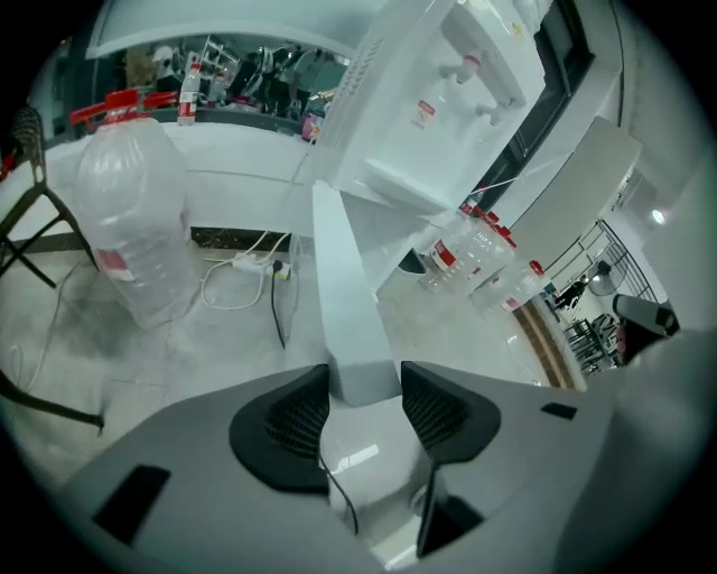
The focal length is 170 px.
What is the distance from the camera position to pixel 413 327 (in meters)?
0.688

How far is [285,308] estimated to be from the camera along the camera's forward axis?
1.619 feet

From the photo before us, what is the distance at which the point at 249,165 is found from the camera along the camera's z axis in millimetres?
361

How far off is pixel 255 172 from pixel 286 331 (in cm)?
46.6

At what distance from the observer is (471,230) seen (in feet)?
2.315

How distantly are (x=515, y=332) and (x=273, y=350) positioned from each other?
70.92 inches

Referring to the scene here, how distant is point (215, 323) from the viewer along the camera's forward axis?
37.8 centimetres

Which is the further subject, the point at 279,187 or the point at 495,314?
the point at 495,314

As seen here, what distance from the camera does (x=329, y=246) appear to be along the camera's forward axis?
134 millimetres

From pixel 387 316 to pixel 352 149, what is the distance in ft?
1.883

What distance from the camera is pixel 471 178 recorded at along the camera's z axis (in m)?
0.293

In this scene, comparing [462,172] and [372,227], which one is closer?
[462,172]

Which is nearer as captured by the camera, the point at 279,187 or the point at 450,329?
the point at 279,187

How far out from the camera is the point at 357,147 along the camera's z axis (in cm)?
19.8

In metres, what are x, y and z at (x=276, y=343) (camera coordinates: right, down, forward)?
(-0.234, 0.163, 0.426)

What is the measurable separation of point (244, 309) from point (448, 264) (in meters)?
0.852

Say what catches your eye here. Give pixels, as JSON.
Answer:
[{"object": "black cable", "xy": [277, 314]}, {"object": "cabinet door", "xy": [342, 279]}, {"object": "water dispenser", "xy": [437, 102]}]

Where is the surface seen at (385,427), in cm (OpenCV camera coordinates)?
(7.4, 41.8, 40.5)
